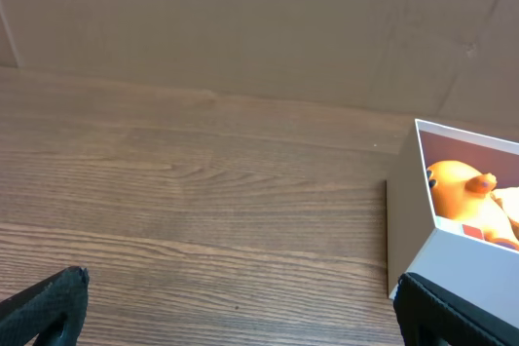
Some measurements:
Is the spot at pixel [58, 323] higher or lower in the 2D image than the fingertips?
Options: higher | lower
lower

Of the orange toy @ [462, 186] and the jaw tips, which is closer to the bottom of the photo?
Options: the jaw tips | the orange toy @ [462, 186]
the jaw tips

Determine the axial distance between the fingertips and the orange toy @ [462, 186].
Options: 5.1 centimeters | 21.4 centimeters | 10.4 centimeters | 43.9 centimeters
21.4 centimeters

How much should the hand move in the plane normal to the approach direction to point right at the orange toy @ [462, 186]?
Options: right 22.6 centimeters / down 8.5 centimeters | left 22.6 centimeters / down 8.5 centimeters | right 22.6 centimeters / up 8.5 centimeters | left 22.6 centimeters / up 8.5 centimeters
right 22.6 centimeters / down 8.5 centimeters

